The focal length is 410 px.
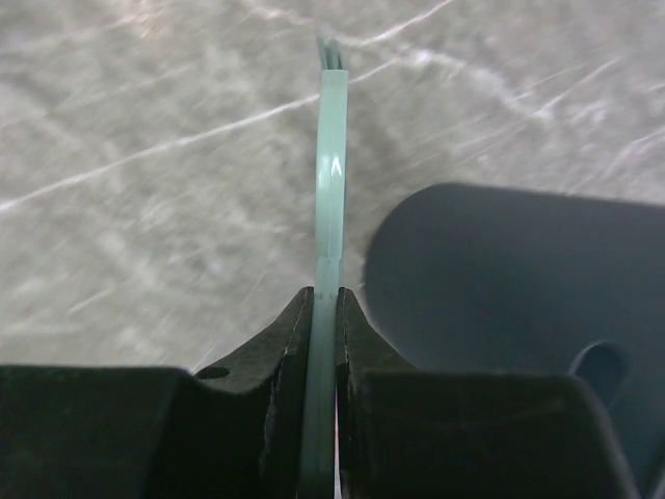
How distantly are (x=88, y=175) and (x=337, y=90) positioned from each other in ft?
0.633

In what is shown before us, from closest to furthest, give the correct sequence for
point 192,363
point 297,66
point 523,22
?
point 297,66
point 192,363
point 523,22

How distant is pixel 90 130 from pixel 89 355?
0.155m

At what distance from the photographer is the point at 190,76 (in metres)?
0.262

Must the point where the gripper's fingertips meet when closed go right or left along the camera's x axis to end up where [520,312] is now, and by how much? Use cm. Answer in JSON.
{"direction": "right", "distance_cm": 8.8}

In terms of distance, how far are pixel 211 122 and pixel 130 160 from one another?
58 millimetres

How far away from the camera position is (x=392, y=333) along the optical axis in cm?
30.7

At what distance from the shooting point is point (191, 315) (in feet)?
1.001

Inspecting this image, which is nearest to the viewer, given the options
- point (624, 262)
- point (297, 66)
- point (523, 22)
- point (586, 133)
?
point (624, 262)

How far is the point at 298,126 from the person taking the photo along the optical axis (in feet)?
0.970

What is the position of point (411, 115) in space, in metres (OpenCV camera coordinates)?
(0.057, -0.105, 0.325)

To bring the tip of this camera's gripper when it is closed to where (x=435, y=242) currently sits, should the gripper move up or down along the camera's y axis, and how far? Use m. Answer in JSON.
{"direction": "up", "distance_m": 0.021}

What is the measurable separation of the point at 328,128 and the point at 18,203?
221 millimetres

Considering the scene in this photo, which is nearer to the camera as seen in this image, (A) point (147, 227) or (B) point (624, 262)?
(B) point (624, 262)

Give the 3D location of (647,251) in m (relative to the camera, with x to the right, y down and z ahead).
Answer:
(0.125, 0.002, 0.164)

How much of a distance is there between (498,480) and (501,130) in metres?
0.377

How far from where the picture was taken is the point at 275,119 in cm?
28.9

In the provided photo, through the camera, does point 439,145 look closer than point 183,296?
No

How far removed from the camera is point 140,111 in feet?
0.845

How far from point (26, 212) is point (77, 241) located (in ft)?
0.105

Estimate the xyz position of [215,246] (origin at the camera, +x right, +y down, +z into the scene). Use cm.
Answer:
(-9.1, 0.0, 29.8)

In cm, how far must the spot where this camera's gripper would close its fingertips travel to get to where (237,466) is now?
10.0

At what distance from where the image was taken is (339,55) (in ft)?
0.944

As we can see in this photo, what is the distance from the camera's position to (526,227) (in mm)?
220

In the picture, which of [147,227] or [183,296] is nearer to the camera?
[147,227]

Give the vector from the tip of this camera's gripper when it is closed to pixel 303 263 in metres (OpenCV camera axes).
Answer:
(-0.024, -0.006, 0.177)

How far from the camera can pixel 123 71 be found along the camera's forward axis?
0.815 feet
